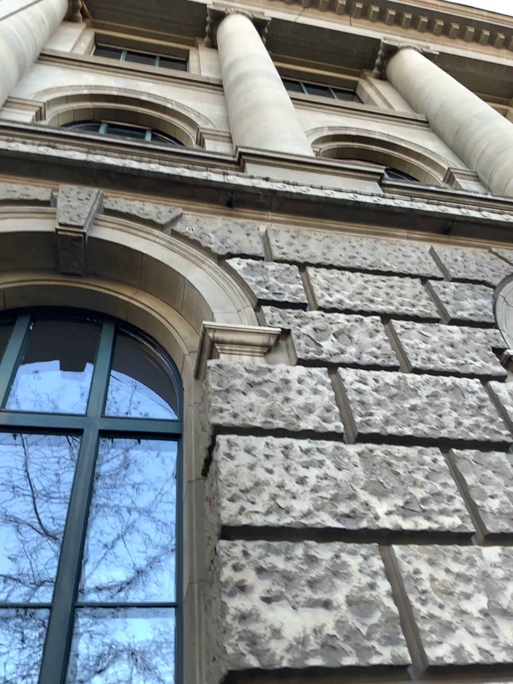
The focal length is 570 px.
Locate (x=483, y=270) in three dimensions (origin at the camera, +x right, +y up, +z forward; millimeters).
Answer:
(1683, 484, 4188)

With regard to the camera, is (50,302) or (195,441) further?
(50,302)

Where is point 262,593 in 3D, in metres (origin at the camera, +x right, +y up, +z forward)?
(0.02, -0.89, 1.97)

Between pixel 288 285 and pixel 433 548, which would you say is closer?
pixel 433 548

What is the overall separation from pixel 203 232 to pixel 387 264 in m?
1.32

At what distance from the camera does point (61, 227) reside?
12.2 feet

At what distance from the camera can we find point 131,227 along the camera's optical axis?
384 centimetres

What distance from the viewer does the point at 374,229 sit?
14.5 feet

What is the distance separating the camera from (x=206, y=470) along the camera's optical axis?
2.44 metres

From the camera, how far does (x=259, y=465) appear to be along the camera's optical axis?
240 cm

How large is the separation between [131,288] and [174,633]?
213cm

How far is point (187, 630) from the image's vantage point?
2256mm

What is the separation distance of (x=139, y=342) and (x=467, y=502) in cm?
260

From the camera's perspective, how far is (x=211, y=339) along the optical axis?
10.2ft

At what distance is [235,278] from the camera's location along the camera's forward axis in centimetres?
354

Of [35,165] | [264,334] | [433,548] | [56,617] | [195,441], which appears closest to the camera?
[433,548]

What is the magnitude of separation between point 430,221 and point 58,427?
326cm

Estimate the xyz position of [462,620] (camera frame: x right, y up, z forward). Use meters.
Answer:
(0.75, -1.03, 2.05)

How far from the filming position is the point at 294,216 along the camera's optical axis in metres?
4.37

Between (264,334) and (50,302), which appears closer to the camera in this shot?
(264,334)

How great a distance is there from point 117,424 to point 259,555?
1.46m

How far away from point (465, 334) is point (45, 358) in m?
3.06

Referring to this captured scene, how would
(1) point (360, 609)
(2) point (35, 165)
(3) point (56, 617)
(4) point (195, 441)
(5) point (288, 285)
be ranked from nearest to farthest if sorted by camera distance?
(1) point (360, 609), (3) point (56, 617), (4) point (195, 441), (5) point (288, 285), (2) point (35, 165)
